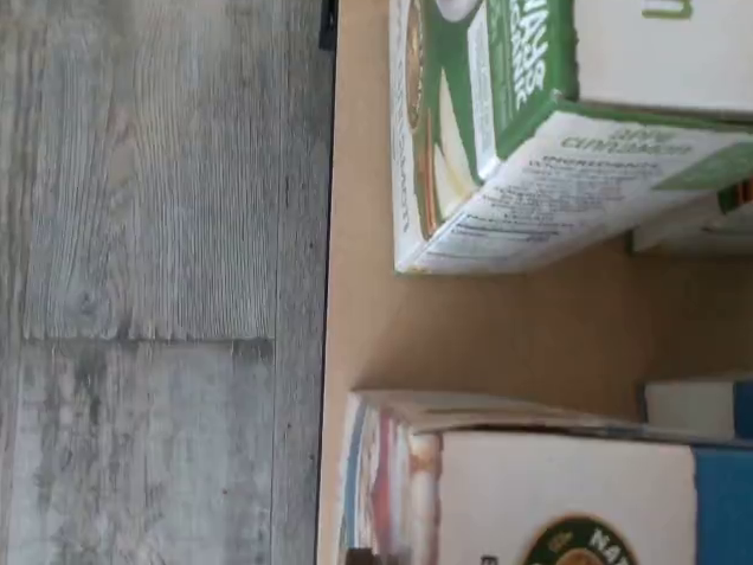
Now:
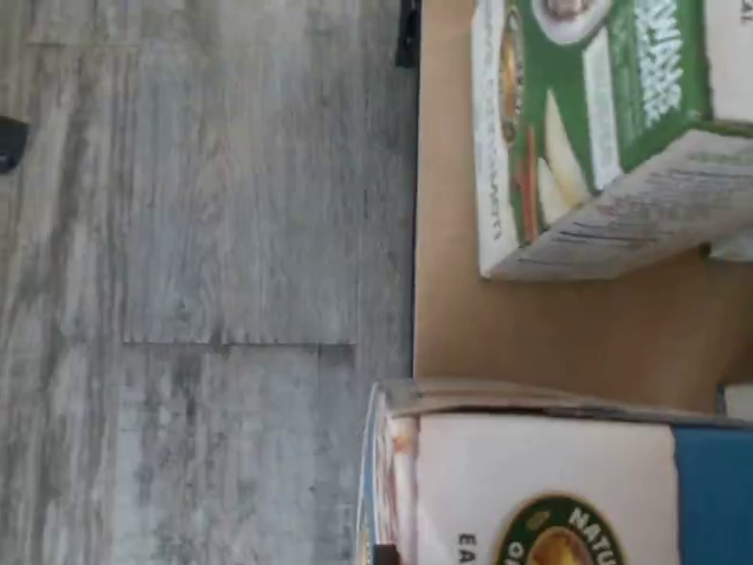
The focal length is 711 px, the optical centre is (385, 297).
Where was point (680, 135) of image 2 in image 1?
[547, 118]
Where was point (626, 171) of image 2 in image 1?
[503, 159]
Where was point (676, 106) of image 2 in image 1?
[541, 85]
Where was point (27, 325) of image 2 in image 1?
out of view
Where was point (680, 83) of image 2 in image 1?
[545, 59]
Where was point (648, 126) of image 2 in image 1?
[517, 108]
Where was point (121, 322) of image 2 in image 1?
[20, 315]
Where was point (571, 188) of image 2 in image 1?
[461, 178]
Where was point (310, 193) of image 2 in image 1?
[228, 180]
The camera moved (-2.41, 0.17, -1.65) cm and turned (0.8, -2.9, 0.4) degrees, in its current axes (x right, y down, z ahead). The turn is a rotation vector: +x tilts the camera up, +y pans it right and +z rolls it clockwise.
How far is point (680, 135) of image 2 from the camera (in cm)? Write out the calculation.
Match in image 1: (547, 118)
Lens distortion: small
Without the rotation = (547, 118) rotated by (-0.8, 2.9, -0.4) degrees = (583, 125)
Parallax in x = 583 - 680 = -97 px
Pixels from centre = 583 - 385 = 198 px
Depth = (focal length × move right - pixels from centre × move ahead) / parallax = (711 × (-2.41) - 198 × (-1.65)) / (-97) = (-1713.51 - (-326.7)) / (-97) = -1386.81 / (-97) = 14.3 cm
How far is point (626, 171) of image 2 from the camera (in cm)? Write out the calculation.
Match in image 1: (503, 159)
Lens distortion: small
Without the rotation = (503, 159) rotated by (-0.8, 2.9, -0.4) degrees = (539, 167)
Parallax in x = 539 - 626 = -87 px
Pixels from centre = 539 - 385 = 154 px
Depth = (focal length × move right - pixels from centre × move ahead) / parallax = (711 × (-2.41) - 154 × (-1.65)) / (-87) = (-1713.51 - (-254.1)) / (-87) = -1459.41 / (-87) = 16.8 cm
